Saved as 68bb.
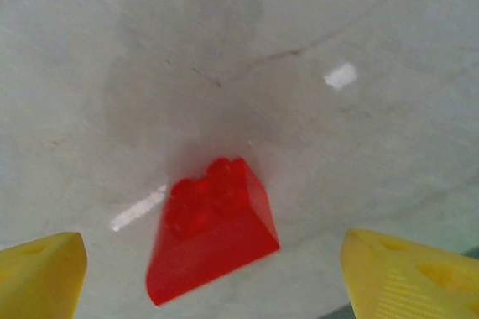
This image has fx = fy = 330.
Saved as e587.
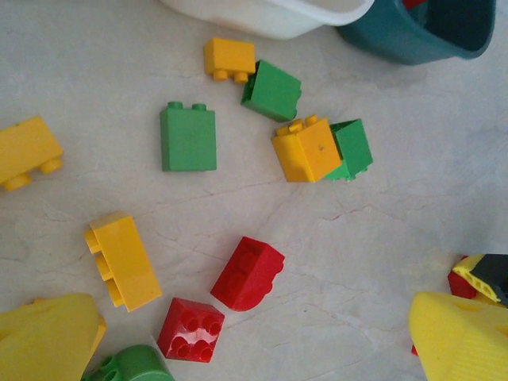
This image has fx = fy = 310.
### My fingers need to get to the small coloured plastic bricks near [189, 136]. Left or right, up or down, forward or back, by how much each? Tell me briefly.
I'd say 3.7 centimeters left, 1.8 centimeters up and 11.9 centimeters forward.

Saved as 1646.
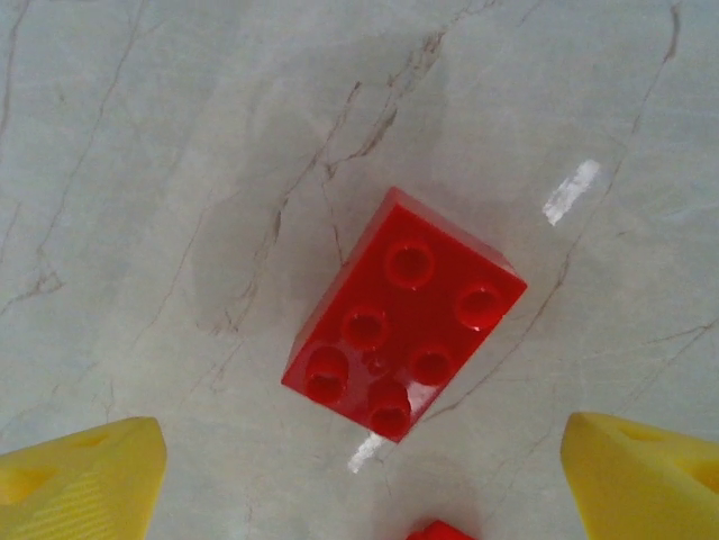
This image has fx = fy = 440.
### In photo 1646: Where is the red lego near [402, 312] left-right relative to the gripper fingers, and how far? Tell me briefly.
I'd say 0.8 centimeters right.

